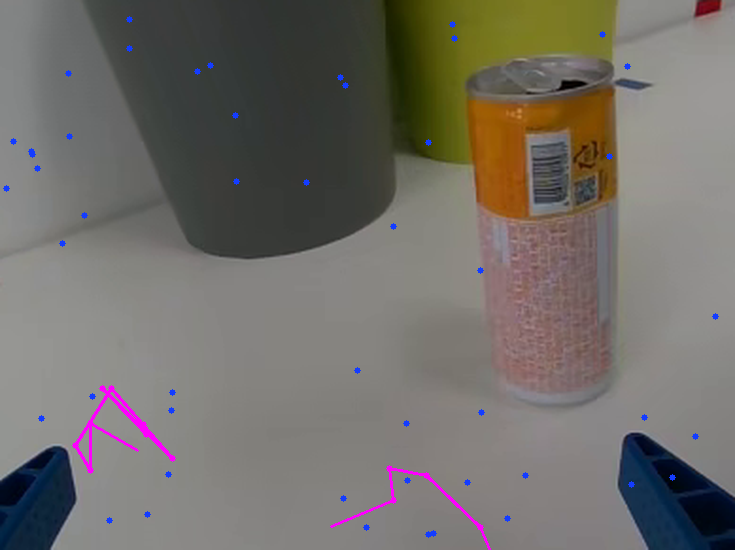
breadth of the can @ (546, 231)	5.1 cm
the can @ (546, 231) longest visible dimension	13.5 cm
